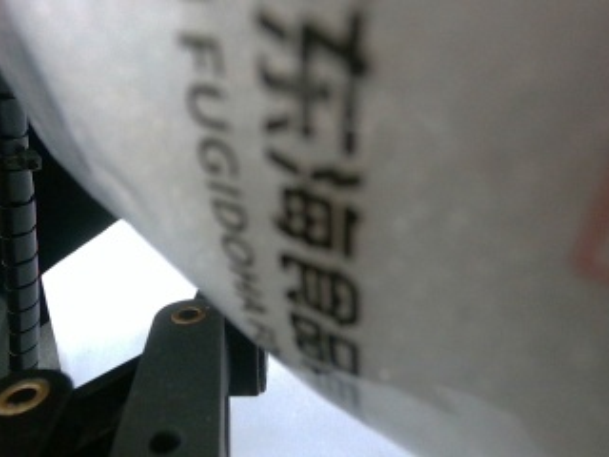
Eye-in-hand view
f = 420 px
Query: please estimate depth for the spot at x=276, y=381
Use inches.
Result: 8.4
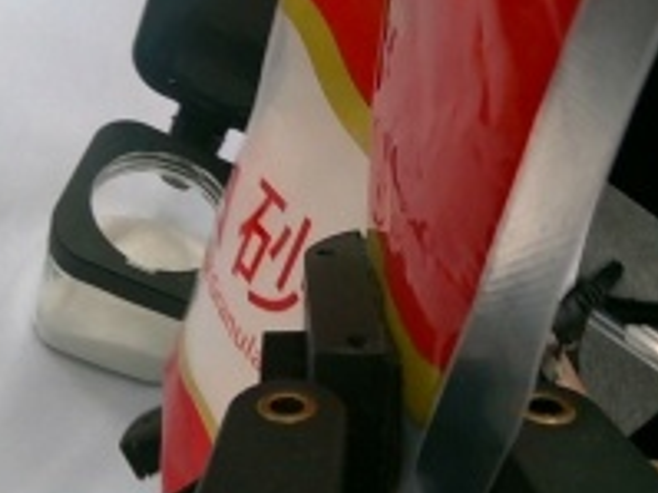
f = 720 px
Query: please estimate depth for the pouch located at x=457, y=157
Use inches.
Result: 3.1
